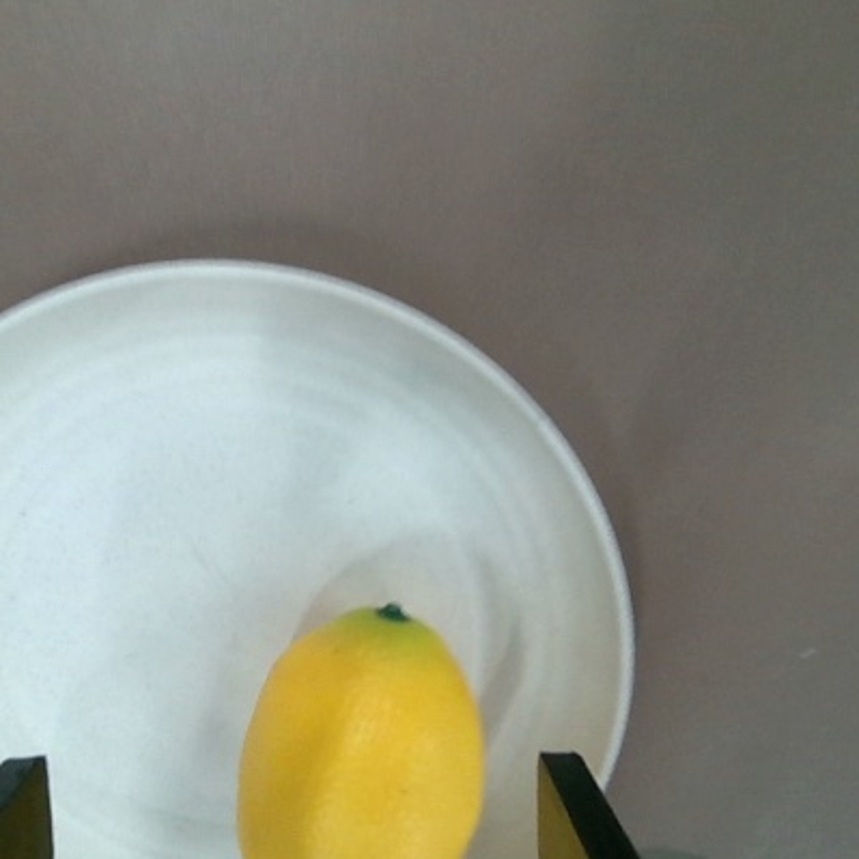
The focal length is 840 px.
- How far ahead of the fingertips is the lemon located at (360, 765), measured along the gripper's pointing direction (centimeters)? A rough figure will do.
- ~2 cm
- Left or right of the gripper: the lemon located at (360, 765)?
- right
